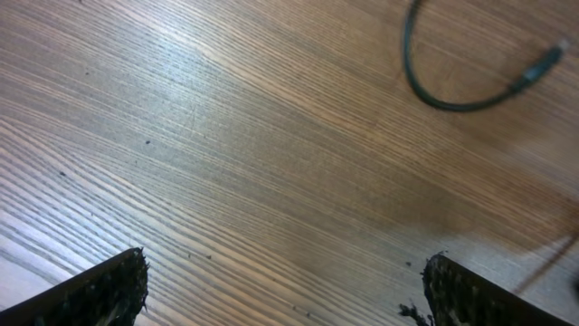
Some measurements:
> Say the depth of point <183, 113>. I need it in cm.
About 25.0 centimeters.
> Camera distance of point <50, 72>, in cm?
About 24.6 centimeters.
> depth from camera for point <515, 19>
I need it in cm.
About 25.0 centimeters.
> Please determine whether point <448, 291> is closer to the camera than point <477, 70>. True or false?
True.
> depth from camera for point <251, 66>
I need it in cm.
About 24.8 centimeters.
